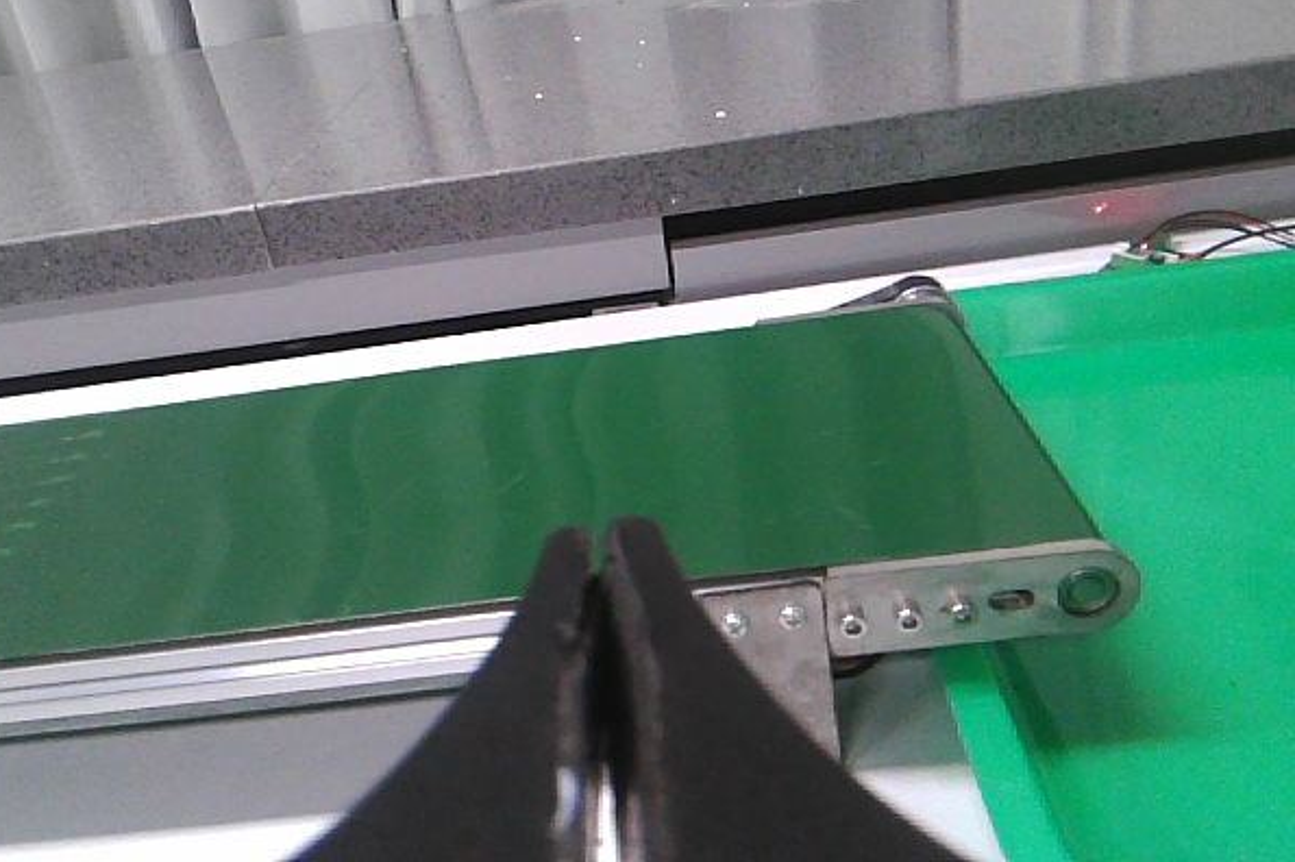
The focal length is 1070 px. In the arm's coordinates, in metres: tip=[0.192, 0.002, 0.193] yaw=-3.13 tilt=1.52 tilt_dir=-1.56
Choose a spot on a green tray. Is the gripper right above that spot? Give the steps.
Green tray: at (1137, 741)
Going straight down, the gripper lands: below the image
Offset right in the image ≈ 0.129 m
Offset up in the image ≈ 0.142 m
Image right, in the arm's axes = (cos(yaw), sin(yaw)) = (cos(-3.13), sin(-3.13)) = (-1.000, -0.012)
Image up, in the arm's axes = (-sin(yaw), cos(yaw)) = (0.012, -1.000)
Move = offset right × image right + offset up × image up = 0.129 × (-1.000, -0.012) + 0.142 × (0.012, -1.000) = (-0.127, -0.144) m
Target = tip + move = (0.192, 0.002) + (-0.127, -0.144) = (0.065, -0.142) m
Length of the move = √((-0.127)² + (-0.144)²) = 0.192 m
Lined up (within 0.02 m)? 0.192 ≥ 0.02, so no
